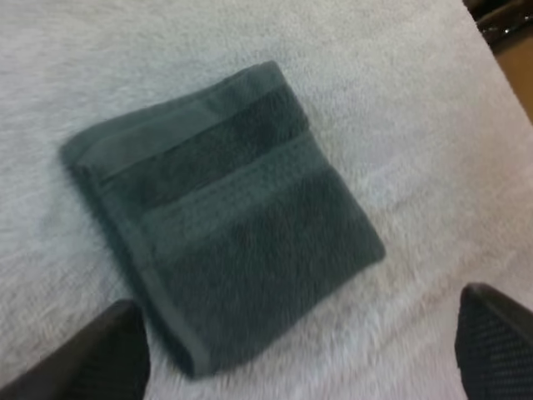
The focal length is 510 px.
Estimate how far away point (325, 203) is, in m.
0.329
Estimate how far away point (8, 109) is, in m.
0.240
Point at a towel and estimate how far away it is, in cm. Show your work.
Pixel: (225, 212)
Opposite edges: (164, 103), (291, 326)
Size in pixels = √((291 − 164)² + (326 − 103)²) = 257 px
Physical size ≈ 14.4 cm
Distance from the camera = focal length × physical size ÷ size in pixels = 510 × 14.4 ÷ 257 = 28.6 cm
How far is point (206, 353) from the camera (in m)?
0.252
